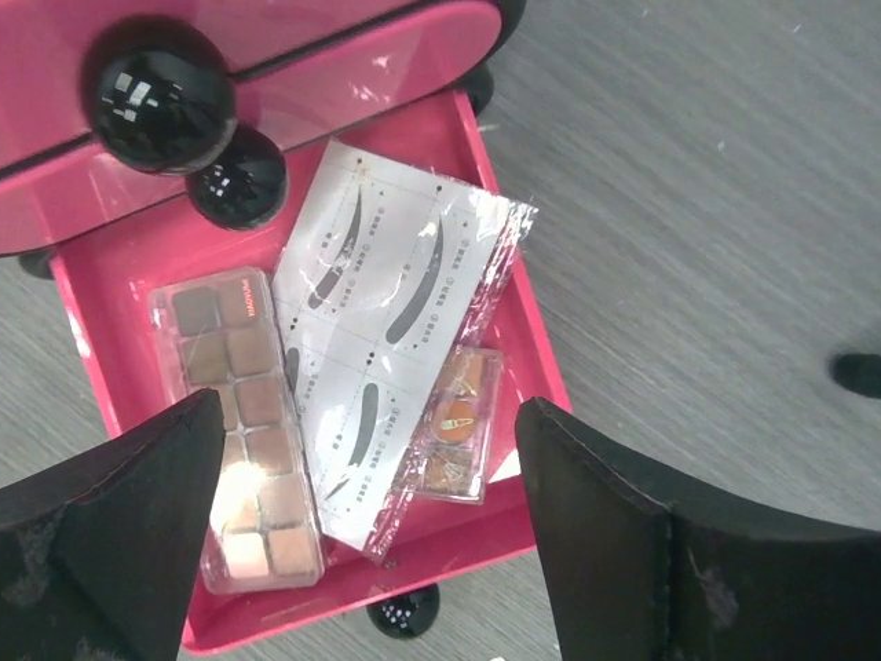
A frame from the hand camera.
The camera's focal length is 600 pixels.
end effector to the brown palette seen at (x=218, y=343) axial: 7.8 centimetres
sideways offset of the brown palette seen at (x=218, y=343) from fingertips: left by 6.5 centimetres
